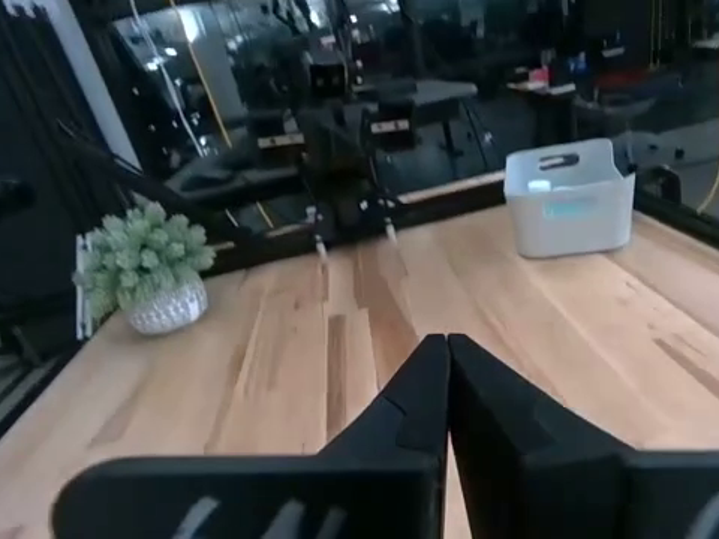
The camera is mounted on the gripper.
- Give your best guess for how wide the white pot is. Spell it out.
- Two inches.
